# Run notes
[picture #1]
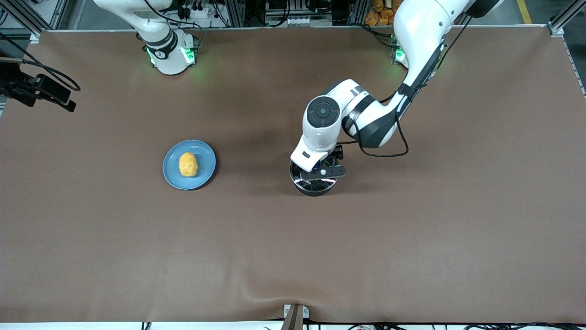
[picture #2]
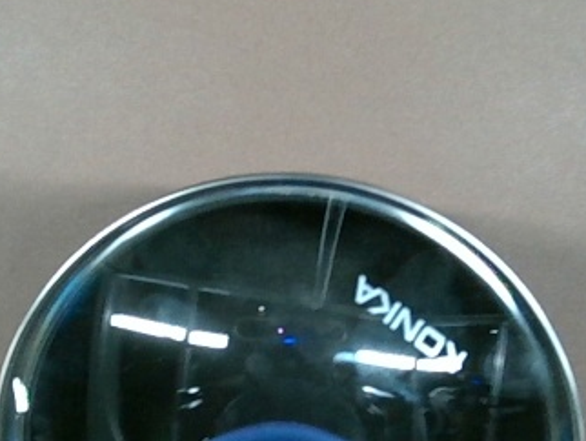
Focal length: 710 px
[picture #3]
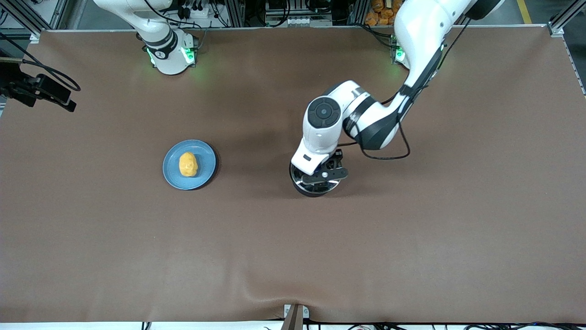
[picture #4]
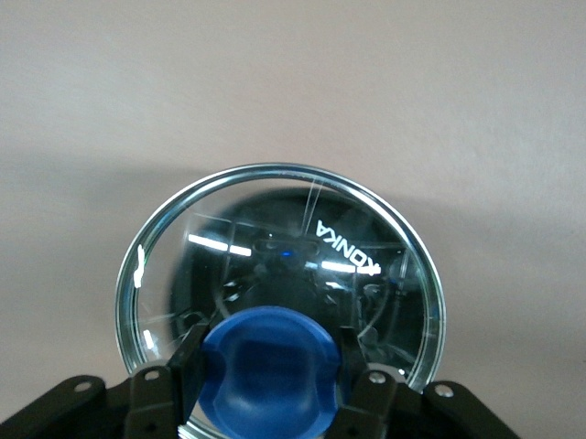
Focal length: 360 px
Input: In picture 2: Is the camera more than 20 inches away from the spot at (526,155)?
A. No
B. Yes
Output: A
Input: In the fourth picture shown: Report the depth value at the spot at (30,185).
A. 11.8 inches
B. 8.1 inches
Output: A
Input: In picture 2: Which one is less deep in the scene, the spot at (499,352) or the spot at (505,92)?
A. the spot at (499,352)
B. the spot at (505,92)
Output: A
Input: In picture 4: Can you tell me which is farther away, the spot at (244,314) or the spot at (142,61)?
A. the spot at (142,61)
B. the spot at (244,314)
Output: A
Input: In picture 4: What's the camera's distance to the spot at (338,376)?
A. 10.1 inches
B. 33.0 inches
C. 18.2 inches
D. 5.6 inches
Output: D
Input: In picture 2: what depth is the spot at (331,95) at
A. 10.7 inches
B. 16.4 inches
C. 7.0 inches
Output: A
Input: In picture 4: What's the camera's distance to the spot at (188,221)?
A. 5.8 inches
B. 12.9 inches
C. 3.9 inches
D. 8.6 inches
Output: D
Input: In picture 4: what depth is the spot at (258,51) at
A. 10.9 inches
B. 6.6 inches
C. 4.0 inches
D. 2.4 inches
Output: A
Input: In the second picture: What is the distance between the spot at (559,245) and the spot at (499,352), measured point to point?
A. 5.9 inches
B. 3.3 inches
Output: B
